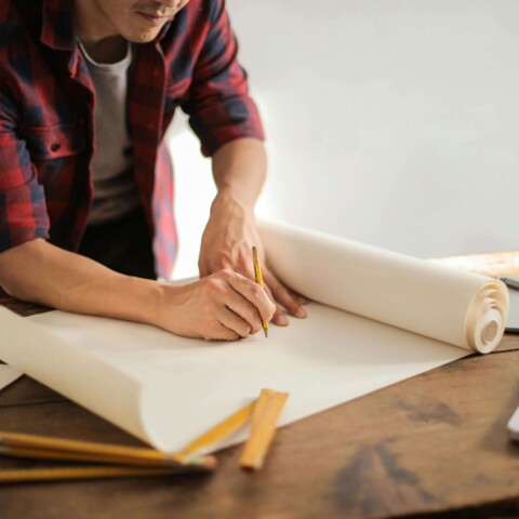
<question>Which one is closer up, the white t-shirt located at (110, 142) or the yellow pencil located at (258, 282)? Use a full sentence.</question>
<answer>Comparing the white t-shirt located at (110, 142) and the yellow pencil located at (258, 282), the smaller distance from the camera belongs to the yellow pencil.</answer>
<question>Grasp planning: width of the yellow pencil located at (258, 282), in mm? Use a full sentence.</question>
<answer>The breadth of the yellow pencil located at (258, 282) is about 7mm.</answer>
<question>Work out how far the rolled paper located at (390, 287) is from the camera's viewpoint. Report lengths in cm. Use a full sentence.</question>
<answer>From the lens, the rolled paper located at (390, 287) is about 171.4cm away.</answer>
